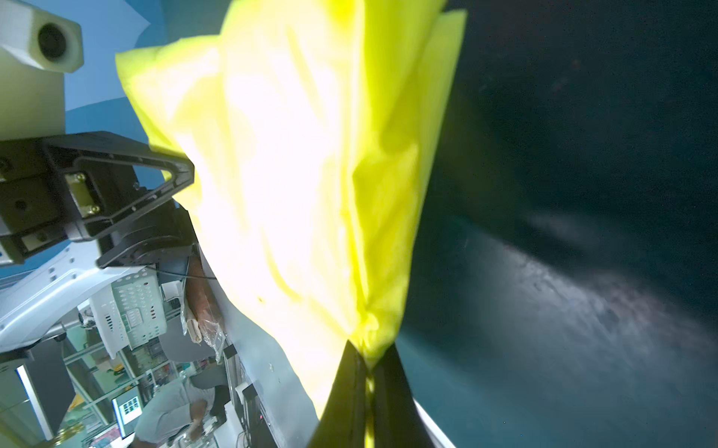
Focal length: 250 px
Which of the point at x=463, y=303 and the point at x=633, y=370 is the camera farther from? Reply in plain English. I'd go with the point at x=463, y=303.
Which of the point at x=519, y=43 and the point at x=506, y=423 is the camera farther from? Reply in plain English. I'd go with the point at x=506, y=423.
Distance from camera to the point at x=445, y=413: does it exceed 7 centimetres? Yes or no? Yes.
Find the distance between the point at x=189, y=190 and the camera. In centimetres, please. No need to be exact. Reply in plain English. Depth: 19 centimetres.
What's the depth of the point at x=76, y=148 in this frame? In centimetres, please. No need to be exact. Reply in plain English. Its depth is about 16 centimetres.
